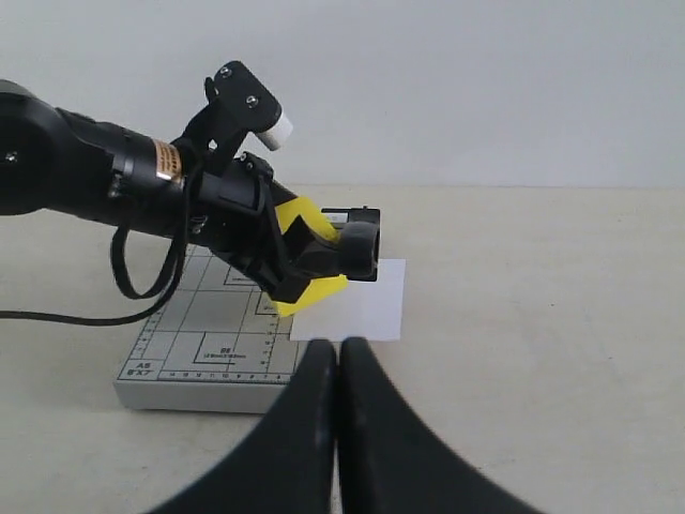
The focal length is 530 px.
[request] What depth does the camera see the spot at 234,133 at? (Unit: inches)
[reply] ~13.0 in
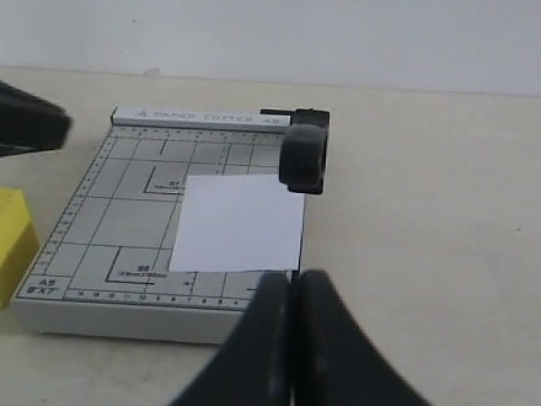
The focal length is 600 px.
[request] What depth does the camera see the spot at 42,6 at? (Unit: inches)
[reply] ~26.3 in
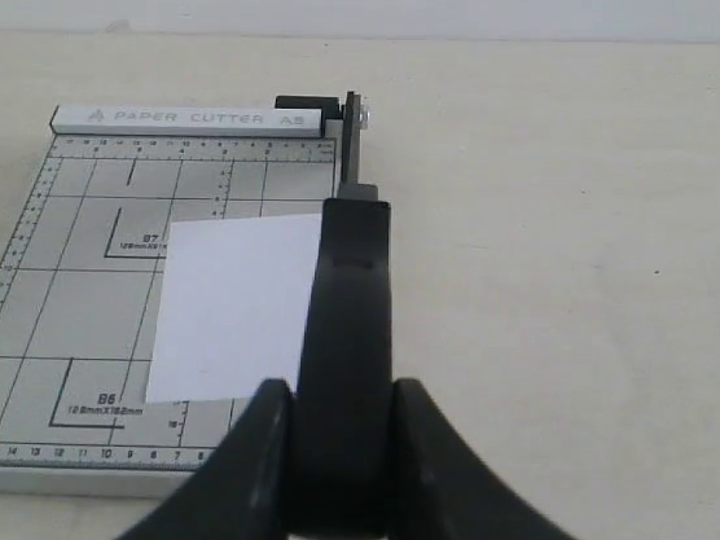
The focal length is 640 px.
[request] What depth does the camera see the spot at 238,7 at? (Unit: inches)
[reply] ~19.5 in
